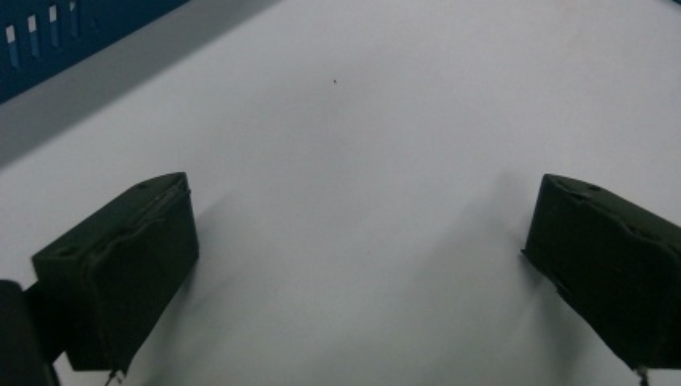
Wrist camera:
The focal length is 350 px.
I want to know how far point (432, 118) is from point (579, 216). I need it in cm.
Answer:
Point (579, 216) lies at a distance from point (432, 118) of about 5.6 centimetres.
distance point (285, 282) and point (590, 290)
I need it in cm.
Answer:
The straight-line distance between point (285, 282) and point (590, 290) is 7.0 centimetres.
Checking: how far is point (285, 282) from my camera right now (cm)?
Answer:
Point (285, 282) appears at a camera distance of 9.4 centimetres.
Answer this for the image: point (140, 209) closer to the camera than point (349, 250)?
Answer:
yes
Can you tell how far point (432, 118) is from the camera (cm)?
Answer:
Along the camera's viewing axis, point (432, 118) is 11.6 centimetres out.
If I'm looking through this camera, how far away is point (579, 216) (cm)?
Answer:
The z-distance from the camera to point (579, 216) is 7.3 centimetres.
